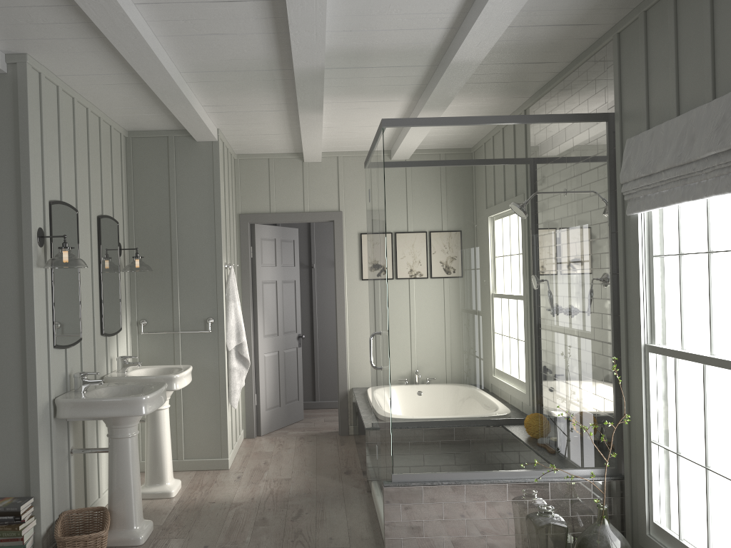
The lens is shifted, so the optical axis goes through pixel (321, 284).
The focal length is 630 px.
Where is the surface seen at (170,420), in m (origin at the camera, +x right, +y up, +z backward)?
(-1.23, -1.12, -5.16)

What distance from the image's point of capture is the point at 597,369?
3314 millimetres

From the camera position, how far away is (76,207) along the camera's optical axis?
159 inches

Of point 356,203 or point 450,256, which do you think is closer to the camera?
point 450,256

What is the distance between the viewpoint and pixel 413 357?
10.9ft

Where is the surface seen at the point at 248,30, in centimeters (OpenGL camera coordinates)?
(-36, 126, -314)

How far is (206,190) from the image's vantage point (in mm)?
5150

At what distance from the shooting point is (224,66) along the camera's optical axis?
366 centimetres

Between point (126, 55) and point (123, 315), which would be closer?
point (126, 55)

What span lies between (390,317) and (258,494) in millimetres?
1992

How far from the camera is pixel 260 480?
485 cm

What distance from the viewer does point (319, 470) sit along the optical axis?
506 centimetres

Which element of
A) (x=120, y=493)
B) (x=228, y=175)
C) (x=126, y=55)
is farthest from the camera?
(x=228, y=175)

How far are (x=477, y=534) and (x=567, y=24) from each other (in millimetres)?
2647

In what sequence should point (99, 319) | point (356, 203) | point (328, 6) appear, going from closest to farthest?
point (328, 6) → point (99, 319) → point (356, 203)

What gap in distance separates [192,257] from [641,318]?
3.37 metres

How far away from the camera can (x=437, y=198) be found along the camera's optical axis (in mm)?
3306

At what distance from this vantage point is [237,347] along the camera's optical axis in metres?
5.34

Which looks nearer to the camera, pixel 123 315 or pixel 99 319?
pixel 99 319

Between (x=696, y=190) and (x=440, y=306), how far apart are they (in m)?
1.28

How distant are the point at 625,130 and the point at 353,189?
10.7ft

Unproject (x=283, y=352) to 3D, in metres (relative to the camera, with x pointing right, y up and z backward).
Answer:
(-0.40, -0.71, -6.60)

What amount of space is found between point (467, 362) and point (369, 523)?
4.39ft
